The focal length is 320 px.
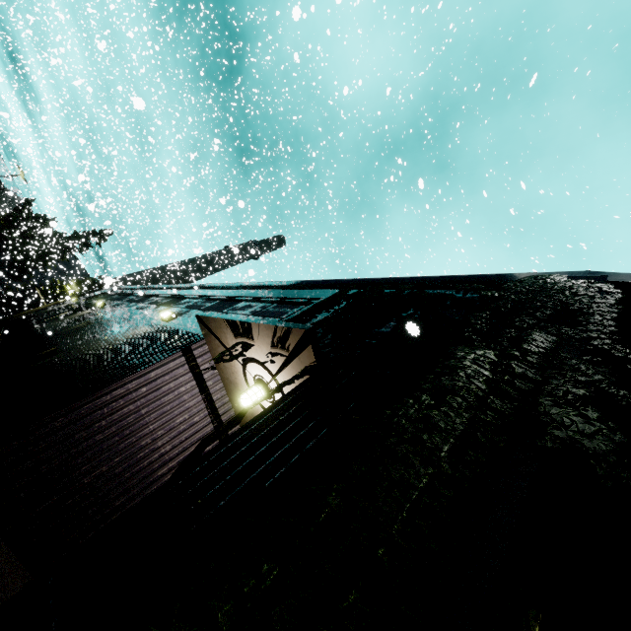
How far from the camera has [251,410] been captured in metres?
5.55

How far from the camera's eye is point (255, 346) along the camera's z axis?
4.44 m

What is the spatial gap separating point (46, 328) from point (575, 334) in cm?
1610

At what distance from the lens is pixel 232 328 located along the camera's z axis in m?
4.75

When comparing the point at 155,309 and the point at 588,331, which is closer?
the point at 588,331

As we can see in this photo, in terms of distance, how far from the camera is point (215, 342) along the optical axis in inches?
215

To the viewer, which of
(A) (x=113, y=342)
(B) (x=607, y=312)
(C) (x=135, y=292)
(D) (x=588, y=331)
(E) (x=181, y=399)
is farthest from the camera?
(C) (x=135, y=292)

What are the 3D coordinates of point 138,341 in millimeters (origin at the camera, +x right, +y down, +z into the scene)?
(-3845, 568, 6855)

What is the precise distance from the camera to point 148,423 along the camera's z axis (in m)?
5.19

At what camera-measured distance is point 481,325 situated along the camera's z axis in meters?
3.07

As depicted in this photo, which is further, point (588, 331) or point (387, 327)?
point (387, 327)

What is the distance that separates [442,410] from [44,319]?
1934 cm

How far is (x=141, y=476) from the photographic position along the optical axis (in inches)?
203

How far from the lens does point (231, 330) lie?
4.80 m

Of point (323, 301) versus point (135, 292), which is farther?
point (135, 292)

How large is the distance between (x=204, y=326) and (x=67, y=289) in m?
61.4

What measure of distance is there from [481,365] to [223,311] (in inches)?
270

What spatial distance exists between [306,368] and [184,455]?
3.58 m

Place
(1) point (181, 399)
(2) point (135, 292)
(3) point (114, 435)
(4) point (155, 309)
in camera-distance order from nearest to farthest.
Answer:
(3) point (114, 435), (1) point (181, 399), (4) point (155, 309), (2) point (135, 292)

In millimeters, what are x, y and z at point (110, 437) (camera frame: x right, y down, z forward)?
(-3136, 1866, 4836)

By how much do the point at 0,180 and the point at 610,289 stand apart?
66.2 metres

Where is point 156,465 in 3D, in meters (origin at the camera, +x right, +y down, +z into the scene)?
(-2.68, 2.53, 5.31)

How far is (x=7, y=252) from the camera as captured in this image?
3934 centimetres
